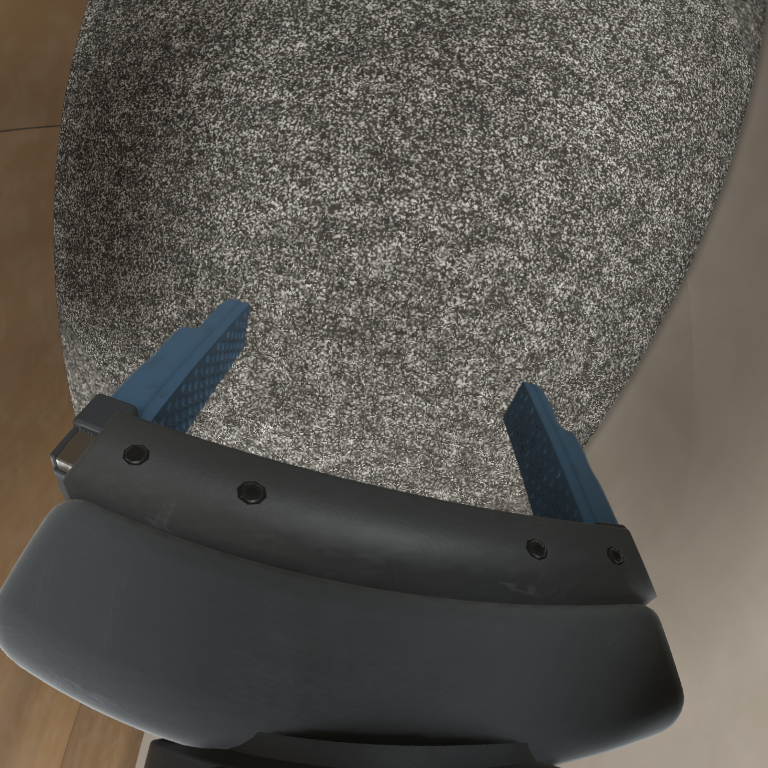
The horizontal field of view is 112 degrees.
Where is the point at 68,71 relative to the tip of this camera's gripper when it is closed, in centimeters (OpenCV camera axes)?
(-24.8, -23.8, 1.4)

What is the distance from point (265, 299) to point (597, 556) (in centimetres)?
121.2

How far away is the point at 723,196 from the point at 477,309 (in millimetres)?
979

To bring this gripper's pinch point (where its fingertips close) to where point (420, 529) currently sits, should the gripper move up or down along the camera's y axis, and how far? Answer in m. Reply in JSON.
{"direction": "down", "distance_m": 0.032}

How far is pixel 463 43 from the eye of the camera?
749mm

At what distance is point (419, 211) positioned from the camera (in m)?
1.015

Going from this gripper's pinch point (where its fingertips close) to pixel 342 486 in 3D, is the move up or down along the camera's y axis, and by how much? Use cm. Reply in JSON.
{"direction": "down", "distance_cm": 2.5}

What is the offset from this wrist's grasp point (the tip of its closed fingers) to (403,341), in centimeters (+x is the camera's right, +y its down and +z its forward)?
(6.1, -12.5, 107.8)

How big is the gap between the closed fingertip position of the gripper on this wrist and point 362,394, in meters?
1.192

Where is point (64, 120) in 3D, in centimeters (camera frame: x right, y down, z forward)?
(-108.0, -89.0, 80.2)

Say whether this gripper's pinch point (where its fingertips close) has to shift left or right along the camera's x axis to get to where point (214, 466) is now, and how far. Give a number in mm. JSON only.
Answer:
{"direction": "left", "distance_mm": 28}

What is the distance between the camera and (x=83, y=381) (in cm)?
135.9

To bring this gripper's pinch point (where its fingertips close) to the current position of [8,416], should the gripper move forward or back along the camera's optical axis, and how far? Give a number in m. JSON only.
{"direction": "forward", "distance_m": 0.082}

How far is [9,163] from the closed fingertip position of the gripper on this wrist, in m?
0.310

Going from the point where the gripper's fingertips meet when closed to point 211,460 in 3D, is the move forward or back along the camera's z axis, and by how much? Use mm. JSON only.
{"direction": "back", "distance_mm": 93}

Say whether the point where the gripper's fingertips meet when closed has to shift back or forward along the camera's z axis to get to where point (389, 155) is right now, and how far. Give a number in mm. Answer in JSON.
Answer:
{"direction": "forward", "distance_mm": 781}

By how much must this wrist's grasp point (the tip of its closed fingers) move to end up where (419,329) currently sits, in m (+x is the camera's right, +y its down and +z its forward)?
(0.109, -0.160, 1.054)

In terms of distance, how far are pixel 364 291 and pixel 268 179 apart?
43.7 cm

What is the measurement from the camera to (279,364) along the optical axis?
1.289m

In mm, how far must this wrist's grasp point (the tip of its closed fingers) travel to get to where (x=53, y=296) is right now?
335
